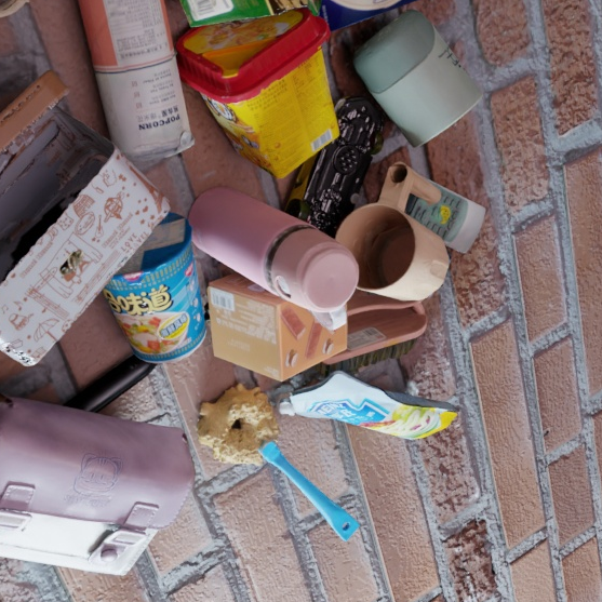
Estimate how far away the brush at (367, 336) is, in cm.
102.7
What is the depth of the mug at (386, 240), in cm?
96.6
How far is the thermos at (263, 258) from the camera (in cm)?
85.9
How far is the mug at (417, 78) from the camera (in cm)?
94.1
